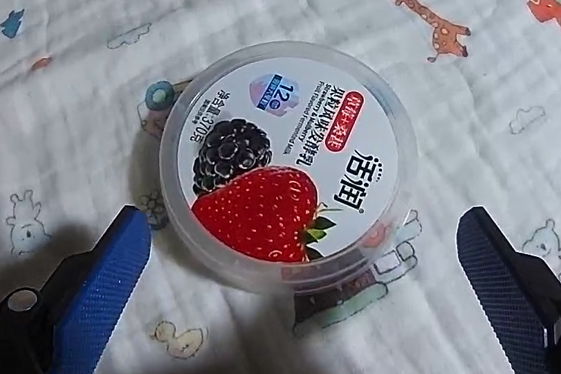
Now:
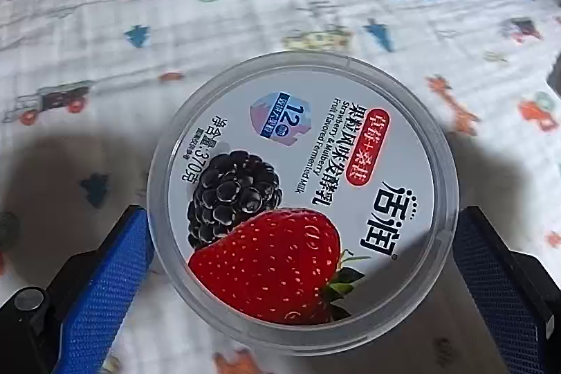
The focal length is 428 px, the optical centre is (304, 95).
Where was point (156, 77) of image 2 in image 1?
[27, 69]
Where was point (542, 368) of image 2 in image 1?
on the gripper
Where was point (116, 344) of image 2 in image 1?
out of view
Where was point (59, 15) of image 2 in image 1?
out of view
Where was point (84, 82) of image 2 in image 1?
out of view
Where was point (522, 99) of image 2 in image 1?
out of view
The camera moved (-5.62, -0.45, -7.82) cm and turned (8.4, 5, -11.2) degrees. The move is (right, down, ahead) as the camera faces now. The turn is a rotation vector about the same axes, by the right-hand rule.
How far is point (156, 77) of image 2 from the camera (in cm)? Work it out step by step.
Same point in image 1: (27, 69)
Lens distortion: too large to triangulate
Depth ≈ 23.8 cm
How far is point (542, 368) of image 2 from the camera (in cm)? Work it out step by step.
Same point in image 1: it moves with the camera, so can't triangulate
Depth ≈ 5.9 cm
